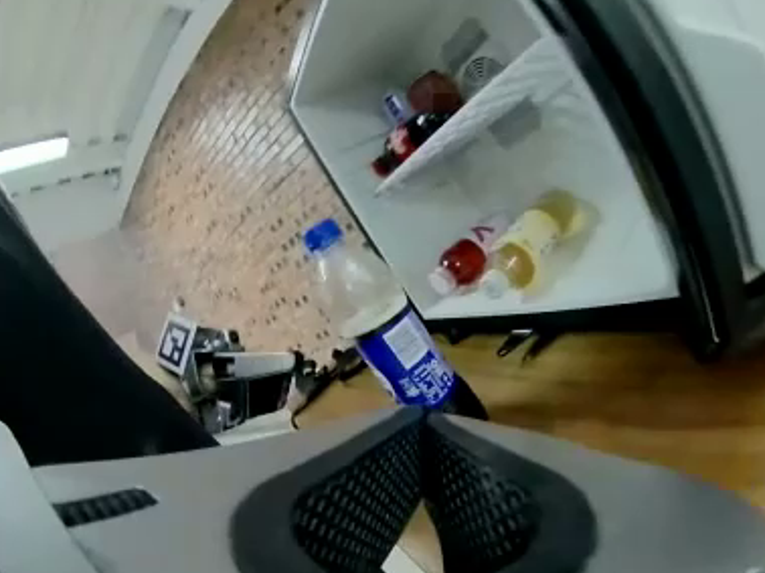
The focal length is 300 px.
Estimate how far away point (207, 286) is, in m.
1.99
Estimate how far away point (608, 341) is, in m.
0.27
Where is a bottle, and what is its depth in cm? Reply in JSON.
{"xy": [361, 296], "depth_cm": 22.6}
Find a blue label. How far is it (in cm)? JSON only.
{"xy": [401, 355], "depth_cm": 22.8}
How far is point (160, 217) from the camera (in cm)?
193.5
